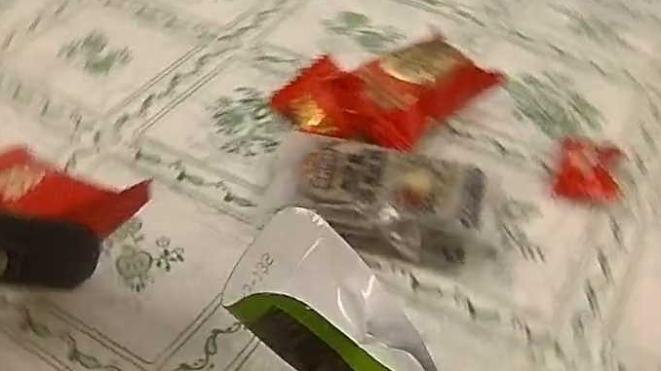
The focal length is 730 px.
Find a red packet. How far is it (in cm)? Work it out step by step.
Position in the image: (586, 163)
Edges: (556, 165), (614, 175)
Apparent size = sqrt((614 - 556)^2 + (175 - 165)^2) = 59 px
True size ≈ 2.4 cm
Depth = focal length * true size / apparent size = 730 * 2.4 / 59 = 29.7 cm
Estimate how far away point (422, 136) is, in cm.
29.8
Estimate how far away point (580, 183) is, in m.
0.281
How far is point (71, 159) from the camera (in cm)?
26.4
